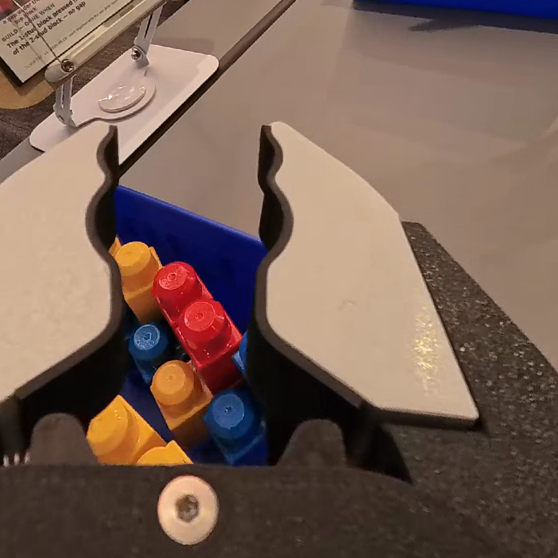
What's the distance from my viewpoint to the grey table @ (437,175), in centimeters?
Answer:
43.9 cm or so.
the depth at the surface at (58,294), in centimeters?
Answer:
I'd say 7.5 cm.
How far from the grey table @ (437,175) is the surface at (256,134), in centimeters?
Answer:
They're about 17.7 cm apart.
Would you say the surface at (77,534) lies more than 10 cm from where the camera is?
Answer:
no
